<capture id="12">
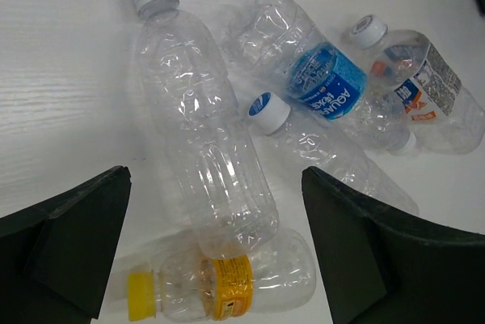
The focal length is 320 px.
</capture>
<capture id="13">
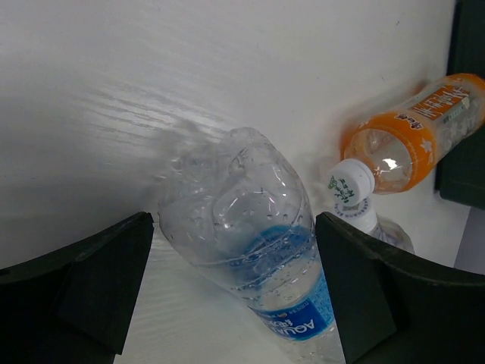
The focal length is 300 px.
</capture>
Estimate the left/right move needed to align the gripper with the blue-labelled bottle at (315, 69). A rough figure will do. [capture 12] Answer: right: 8 cm
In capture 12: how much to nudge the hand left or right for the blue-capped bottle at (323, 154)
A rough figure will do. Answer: right: 9 cm
